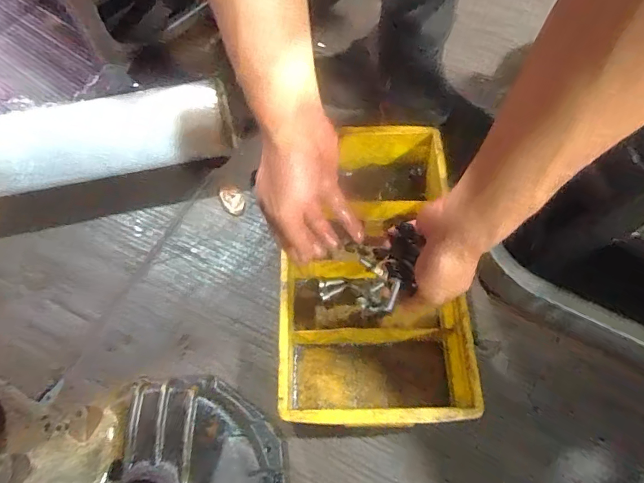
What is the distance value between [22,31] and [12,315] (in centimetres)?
53.2

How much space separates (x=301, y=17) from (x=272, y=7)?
0.085 ft

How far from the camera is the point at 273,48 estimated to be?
1.030 ft

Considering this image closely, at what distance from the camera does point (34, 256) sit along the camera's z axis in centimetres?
60.3

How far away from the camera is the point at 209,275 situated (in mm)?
593

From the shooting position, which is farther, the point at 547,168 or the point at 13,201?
the point at 13,201

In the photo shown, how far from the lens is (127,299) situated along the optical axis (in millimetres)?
581

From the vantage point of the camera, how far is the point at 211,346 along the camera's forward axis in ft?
1.809

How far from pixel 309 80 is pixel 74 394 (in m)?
0.463

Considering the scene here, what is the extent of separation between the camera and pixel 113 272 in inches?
23.50

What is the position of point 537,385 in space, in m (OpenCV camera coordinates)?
(0.265, 0.178, 0.543)

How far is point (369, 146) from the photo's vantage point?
1.926 ft

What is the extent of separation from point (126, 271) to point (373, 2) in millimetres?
633

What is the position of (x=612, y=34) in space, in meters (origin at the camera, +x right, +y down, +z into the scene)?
(0.144, -0.103, 0.219)

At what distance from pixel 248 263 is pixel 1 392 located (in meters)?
0.335

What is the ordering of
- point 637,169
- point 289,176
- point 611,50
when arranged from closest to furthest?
1. point 611,50
2. point 289,176
3. point 637,169

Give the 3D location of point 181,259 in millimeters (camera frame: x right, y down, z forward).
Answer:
(-191, 24, 602)

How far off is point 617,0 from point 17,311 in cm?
68.5

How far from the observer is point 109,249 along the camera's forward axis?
611 millimetres

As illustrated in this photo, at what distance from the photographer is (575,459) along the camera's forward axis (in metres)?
0.503

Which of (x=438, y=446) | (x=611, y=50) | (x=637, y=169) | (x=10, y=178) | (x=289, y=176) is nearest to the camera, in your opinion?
(x=611, y=50)

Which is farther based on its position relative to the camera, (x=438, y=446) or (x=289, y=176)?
(x=438, y=446)
